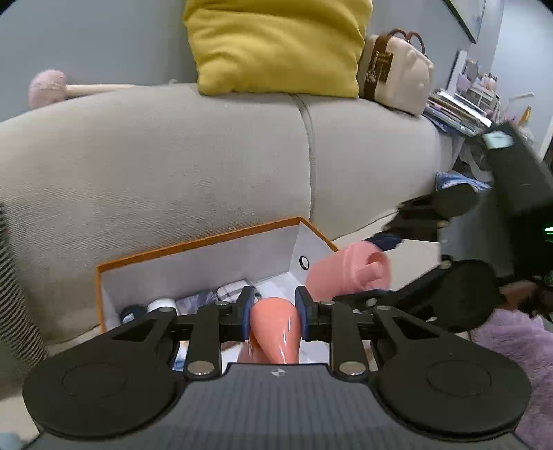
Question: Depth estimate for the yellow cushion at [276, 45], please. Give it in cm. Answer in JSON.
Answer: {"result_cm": 34.1}

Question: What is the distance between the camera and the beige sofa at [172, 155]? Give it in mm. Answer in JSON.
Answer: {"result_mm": 311}

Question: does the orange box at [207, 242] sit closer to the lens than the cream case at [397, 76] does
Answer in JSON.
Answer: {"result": true}

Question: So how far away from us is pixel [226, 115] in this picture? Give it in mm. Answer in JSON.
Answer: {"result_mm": 348}

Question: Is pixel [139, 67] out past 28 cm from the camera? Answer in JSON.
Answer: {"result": true}

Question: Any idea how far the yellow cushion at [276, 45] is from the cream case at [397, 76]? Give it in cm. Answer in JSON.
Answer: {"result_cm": 40.6}

